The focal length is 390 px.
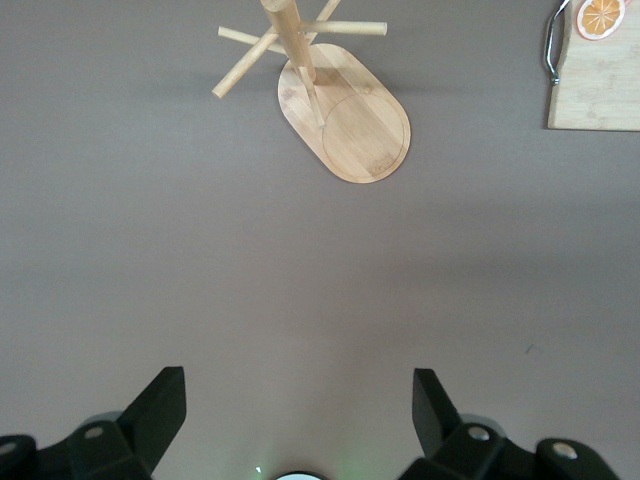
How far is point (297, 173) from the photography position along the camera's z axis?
59.0cm

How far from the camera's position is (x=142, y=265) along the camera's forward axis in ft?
2.06

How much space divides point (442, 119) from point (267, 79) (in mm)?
263

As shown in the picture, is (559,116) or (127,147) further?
(127,147)

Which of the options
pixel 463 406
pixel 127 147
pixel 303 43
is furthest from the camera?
pixel 463 406

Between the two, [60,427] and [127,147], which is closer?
[127,147]

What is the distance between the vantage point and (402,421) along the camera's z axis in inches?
26.51

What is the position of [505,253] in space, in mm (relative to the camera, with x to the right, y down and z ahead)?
(286, 14, 605)

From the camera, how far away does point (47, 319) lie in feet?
2.15

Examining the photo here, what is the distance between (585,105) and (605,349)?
0.39 m

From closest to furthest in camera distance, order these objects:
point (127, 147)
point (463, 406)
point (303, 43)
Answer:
1. point (303, 43)
2. point (127, 147)
3. point (463, 406)

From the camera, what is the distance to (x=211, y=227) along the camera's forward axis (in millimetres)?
612

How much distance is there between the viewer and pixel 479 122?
566 millimetres

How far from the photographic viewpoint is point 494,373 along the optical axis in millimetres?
648

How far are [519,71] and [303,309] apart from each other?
1.575 ft

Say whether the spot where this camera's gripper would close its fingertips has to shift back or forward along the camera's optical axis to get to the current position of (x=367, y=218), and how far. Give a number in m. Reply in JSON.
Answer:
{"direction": "forward", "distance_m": 0.436}

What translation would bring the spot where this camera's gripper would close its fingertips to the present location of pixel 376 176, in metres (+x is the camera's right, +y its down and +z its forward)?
(0.090, -0.163, 0.413)

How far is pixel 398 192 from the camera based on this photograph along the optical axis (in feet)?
1.94

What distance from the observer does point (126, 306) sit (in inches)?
25.40

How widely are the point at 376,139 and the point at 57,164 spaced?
0.49m

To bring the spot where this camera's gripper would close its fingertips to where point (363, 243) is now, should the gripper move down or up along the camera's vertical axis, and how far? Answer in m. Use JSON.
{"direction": "up", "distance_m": 0.063}

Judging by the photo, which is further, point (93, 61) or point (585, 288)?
point (585, 288)

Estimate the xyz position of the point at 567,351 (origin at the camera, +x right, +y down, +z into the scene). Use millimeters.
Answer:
(405, 178, 636)

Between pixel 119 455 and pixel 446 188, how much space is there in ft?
1.85

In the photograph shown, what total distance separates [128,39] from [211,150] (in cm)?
19.4

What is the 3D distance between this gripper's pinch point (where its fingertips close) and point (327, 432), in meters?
0.58

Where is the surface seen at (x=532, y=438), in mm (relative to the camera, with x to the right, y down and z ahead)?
(366, 340, 671)
